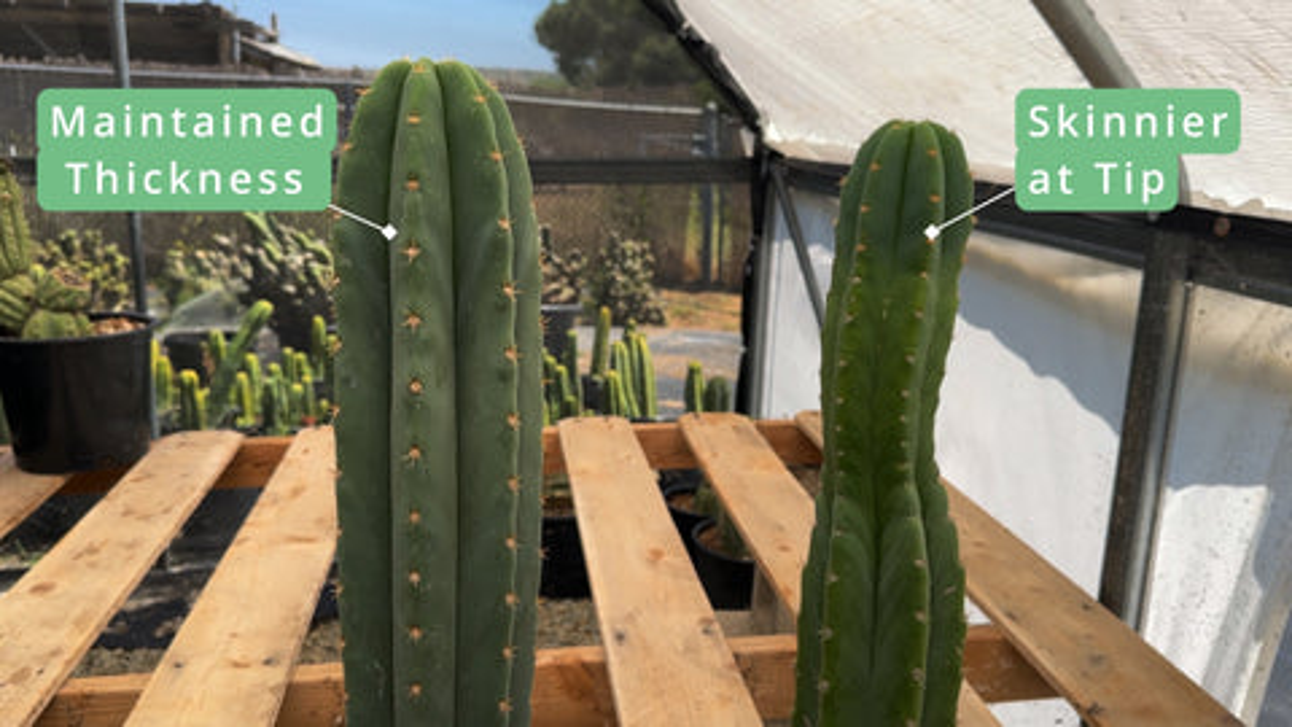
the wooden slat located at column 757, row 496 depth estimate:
160 cm
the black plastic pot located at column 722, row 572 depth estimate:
206 cm
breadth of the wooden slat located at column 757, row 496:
9 cm
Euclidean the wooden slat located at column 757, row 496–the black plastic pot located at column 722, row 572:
49 cm
